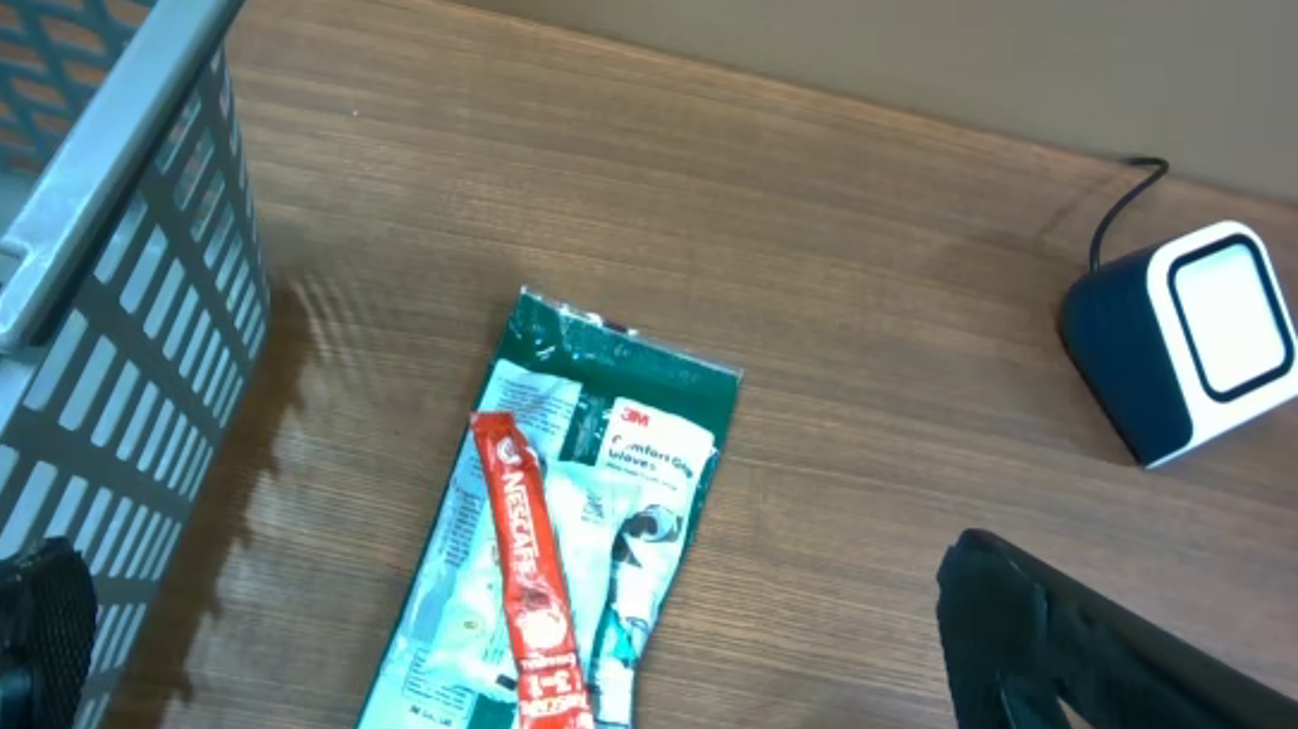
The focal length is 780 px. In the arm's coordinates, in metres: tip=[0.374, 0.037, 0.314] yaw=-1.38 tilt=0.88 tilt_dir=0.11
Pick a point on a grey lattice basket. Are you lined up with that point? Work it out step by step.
Grey lattice basket: at (20, 280)
Where the gripper would land if it went straight down: (471, 630)
Gap right in the picture ~ -0.096 m
Gap up in the picture ~ 0.057 m
Picture right, in the arm's axes = (cos(yaw), sin(yaw)) = (cos(-1.38), sin(-1.38)) = (0.190, -0.982)
Picture up, in the arm's axes = (-sin(yaw), cos(yaw)) = (0.982, 0.190)
Move = gap right * picture right + gap up * picture up = -0.096 * (0.190, -0.982) + 0.057 * (0.982, 0.190) = (0.038, 0.105) m
Goal = tip + move = (0.374, 0.037) + (0.038, 0.105) = (0.412, 0.142) m
Distance to move = sqrt(0.038**2 + 0.105**2) = 0.112 m
Lined up (within 0.02 m)? 0.112 >= 0.02, so no
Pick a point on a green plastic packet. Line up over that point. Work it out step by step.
Green plastic packet: at (620, 402)
Where the gripper would land if it went straight down: (471, 630)
Gap right in the picture ~ 0.078 m
Gap up in the picture ~ 0.119 m
Picture right, in the arm's axes = (cos(yaw), sin(yaw)) = (cos(-1.38), sin(-1.38)) = (0.190, -0.982)
Picture up, in the arm's axes = (-sin(yaw), cos(yaw)) = (0.982, 0.190)
Move = gap right * picture right + gap up * picture up = 0.078 * (0.190, -0.982) + 0.119 * (0.982, 0.190) = (0.132, -0.054) m
Goal = tip + move = (0.374, 0.037) + (0.132, -0.054) = (0.506, -0.017) m
Distance to move = sqrt(0.132**2 + (-0.054)**2) = 0.143 m
Already lined up (within 0.02 m)? 0.143 >= 0.02, so no
